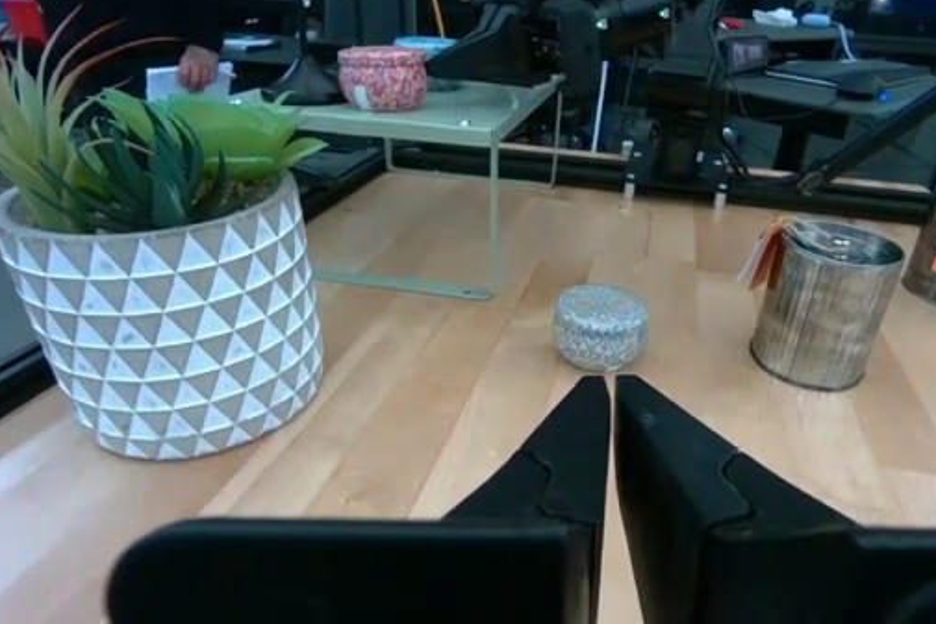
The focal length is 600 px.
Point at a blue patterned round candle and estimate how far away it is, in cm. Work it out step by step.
Pixel: (601, 317)
Endpoints: (555, 328), (647, 328)
Apparent span = 647 - 555 = 92 px
Actual span ≈ 5.9 cm
Distance from the camera = focal length × actual span / apparent span = 600 × 5.9 / 92 = 38.5 cm
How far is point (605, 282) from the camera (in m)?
0.507
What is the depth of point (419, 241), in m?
0.565
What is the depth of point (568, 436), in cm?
7.8
